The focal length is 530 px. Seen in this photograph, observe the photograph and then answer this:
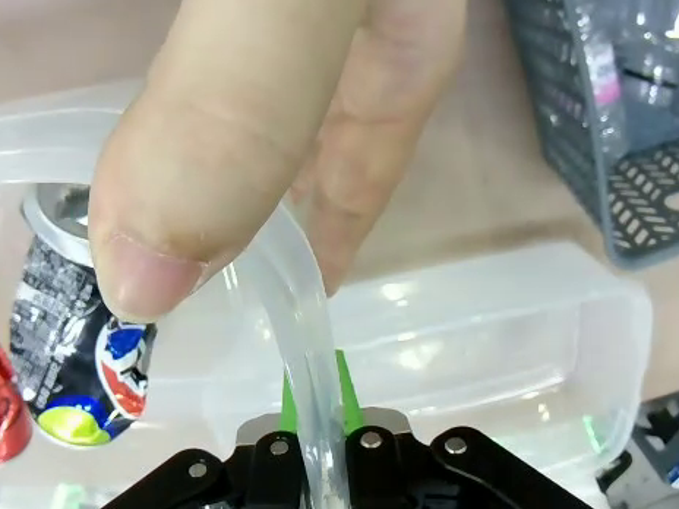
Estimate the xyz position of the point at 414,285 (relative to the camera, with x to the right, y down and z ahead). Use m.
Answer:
(0.057, 0.024, 0.400)

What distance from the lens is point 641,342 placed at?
0.340m

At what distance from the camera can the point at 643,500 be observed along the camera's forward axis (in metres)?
2.131

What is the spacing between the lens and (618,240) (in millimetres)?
297

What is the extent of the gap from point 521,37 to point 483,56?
3.1 centimetres

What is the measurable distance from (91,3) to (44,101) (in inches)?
3.15

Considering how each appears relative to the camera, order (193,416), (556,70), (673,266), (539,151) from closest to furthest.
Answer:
(556,70) → (539,151) → (673,266) → (193,416)

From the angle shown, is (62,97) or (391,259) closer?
(62,97)

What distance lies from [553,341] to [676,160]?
0.199 meters

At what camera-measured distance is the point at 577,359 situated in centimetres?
47.3

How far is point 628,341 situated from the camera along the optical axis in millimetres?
360

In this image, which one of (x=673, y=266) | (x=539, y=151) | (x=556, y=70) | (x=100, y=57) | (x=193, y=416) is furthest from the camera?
(x=193, y=416)

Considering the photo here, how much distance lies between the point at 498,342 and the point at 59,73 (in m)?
0.420

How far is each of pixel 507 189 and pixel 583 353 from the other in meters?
0.194

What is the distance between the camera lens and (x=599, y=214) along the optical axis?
27.3cm

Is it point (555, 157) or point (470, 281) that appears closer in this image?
point (555, 157)

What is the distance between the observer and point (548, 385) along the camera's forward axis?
1.605 feet

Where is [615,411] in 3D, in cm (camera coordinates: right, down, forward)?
(23.8, 13.2, 40.2)

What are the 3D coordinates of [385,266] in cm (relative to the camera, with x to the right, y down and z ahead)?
(3.6, 1.0, 41.6)

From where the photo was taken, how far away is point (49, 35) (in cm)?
31.4

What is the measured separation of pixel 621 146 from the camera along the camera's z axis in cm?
36.7

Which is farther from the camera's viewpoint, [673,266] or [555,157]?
[673,266]

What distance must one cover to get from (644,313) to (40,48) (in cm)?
46.1
